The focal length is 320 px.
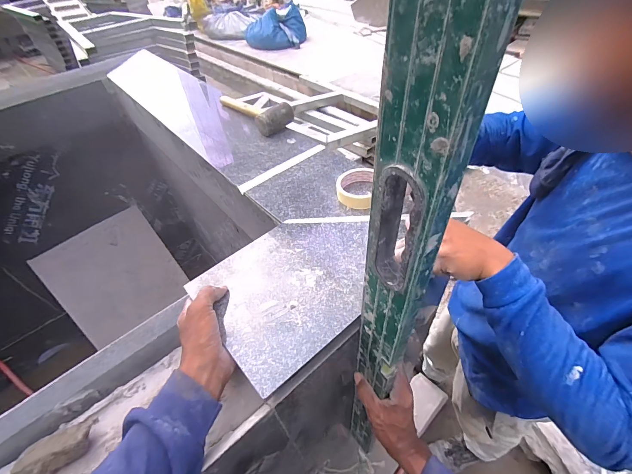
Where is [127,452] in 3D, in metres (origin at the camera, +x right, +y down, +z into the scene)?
(-0.169, 0.193, 0.282)

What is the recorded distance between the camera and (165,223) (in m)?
1.591

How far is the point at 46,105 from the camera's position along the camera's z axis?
3.528 ft

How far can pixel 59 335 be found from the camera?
1487mm

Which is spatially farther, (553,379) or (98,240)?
(98,240)

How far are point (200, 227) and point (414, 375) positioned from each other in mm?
1140

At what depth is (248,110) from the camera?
808 millimetres

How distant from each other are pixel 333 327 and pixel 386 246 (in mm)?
143

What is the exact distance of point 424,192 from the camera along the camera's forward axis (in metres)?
0.203

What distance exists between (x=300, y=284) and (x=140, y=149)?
1.262 meters

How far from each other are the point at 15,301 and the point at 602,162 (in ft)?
6.073

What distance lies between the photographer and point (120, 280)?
1.417 metres

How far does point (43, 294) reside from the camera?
4.476ft

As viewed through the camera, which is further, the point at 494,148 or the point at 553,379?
the point at 494,148

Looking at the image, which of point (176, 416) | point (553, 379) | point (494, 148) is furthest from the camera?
point (494, 148)

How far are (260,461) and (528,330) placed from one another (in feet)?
1.218

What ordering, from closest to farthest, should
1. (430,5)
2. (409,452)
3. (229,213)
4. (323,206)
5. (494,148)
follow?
(430,5) < (409,452) < (323,206) < (494,148) < (229,213)

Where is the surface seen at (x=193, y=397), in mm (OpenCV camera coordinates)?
(-125, 164, 323)

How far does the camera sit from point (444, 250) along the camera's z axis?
0.373 m

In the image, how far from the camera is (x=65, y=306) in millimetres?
1301

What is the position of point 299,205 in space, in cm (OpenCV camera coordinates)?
(-2.9, -5.6, 56.6)

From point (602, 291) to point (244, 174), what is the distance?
1.954 ft

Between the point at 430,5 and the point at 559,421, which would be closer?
the point at 430,5
